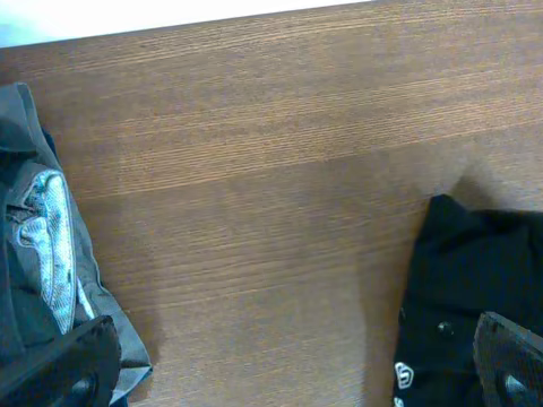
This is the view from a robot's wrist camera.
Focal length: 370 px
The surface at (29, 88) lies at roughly 0.340m from the camera.
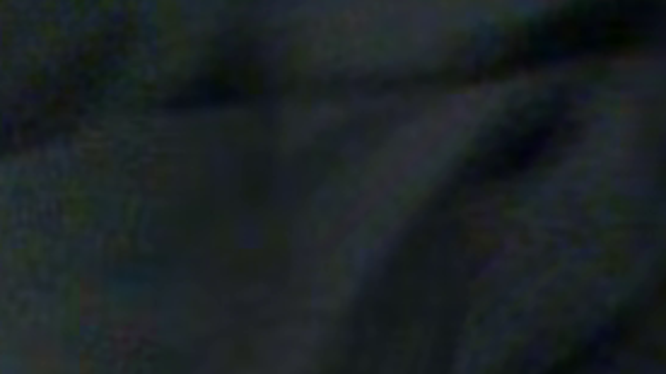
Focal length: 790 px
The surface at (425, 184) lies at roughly 0.151m from the camera.
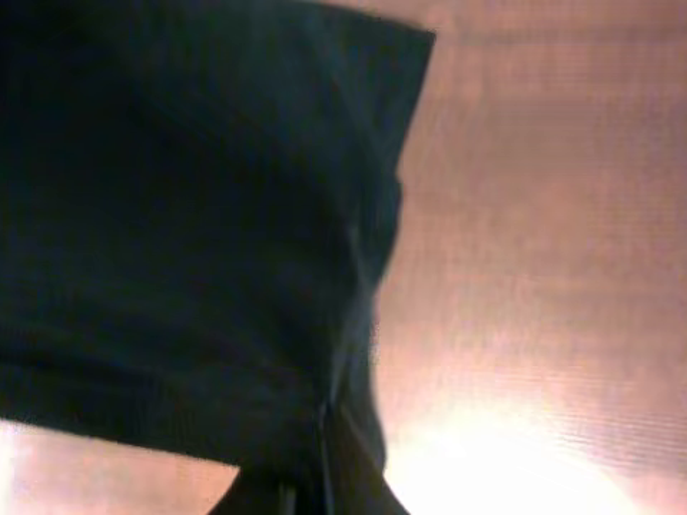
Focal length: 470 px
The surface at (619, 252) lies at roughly 0.355m from the camera.
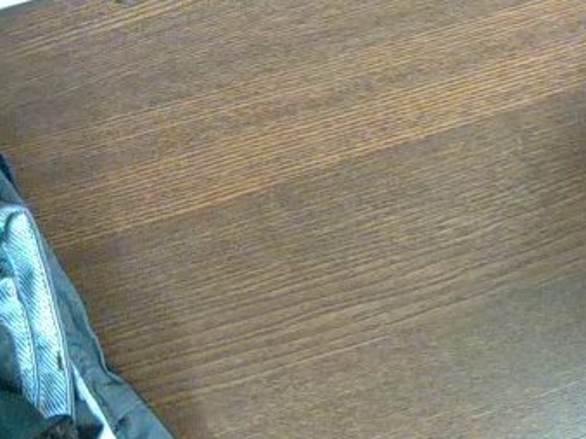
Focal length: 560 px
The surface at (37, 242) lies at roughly 0.298m from the camera.
